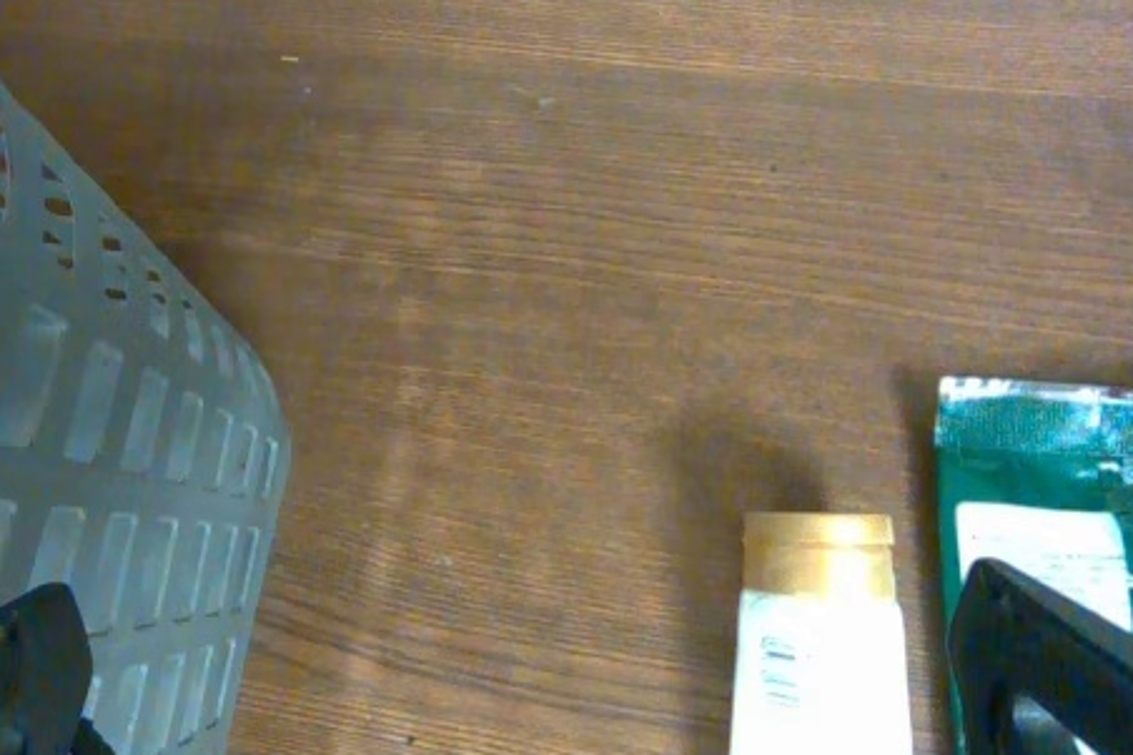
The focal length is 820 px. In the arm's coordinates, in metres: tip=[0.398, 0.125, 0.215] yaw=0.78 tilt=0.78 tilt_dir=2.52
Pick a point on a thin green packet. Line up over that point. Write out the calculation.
Thin green packet: at (1119, 487)
Going straight down, the gripper lands at: (591, 610)
Error right in the image ≈ 0.184 m
Error up in the image ≈ 0.041 m
Image right, in the arm's axes = (cos(yaw), sin(yaw)) = (cos(0.78), sin(0.78)) = (0.711, 0.703)
Image up, in the arm's axes = (-sin(yaw), cos(yaw)) = (-0.703, 0.711)
Move = error right * image right + error up * image up = 0.184 * (0.711, 0.703) + 0.041 * (-0.703, 0.711) = (0.102, 0.159) m
New position = tip + move = (0.398, 0.125) + (0.102, 0.159) = (0.500, 0.284) m
Distance to move = sqrt(0.102^2 + 0.159^2) = 0.189 m
Lined up to begin with (within 0.02 m)? 0.189 >= 0.02, so no
